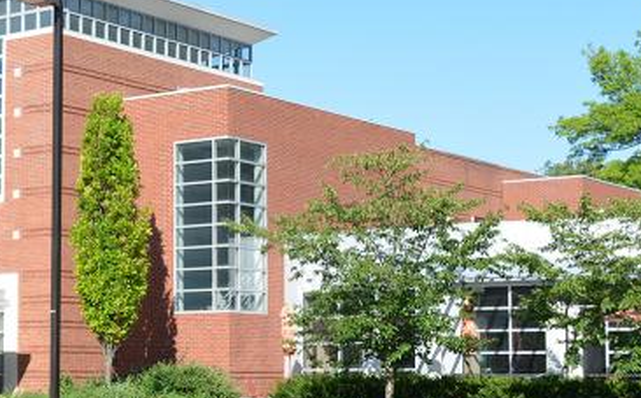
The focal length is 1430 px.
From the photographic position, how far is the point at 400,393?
33.2 meters

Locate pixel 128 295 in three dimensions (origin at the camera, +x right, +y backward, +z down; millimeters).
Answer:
(-4793, -35623, 2412)

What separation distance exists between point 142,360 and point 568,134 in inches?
1204

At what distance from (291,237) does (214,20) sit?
15.9 m

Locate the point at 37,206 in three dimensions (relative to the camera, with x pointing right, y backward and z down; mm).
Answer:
(-7627, -38200, 176)

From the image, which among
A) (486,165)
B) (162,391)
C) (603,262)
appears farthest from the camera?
(486,165)

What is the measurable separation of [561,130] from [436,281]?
114 feet

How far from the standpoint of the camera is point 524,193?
5011cm

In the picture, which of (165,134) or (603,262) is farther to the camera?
(165,134)

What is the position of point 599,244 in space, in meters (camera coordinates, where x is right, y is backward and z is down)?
(5.40, -28.87, 0.90)

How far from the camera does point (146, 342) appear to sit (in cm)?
3846

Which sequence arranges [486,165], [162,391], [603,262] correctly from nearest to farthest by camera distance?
[603,262]
[162,391]
[486,165]

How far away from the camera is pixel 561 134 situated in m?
64.2

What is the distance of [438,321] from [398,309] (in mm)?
863

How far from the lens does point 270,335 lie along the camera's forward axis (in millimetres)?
38668

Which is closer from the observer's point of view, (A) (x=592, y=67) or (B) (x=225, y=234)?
(B) (x=225, y=234)

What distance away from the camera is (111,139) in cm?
3597

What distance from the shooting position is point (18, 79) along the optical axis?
39379 mm

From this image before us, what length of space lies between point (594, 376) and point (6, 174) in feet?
53.8

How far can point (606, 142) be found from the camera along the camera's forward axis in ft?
203

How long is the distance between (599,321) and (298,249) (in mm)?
6316

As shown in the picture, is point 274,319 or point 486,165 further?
point 486,165

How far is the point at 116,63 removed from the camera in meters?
40.8
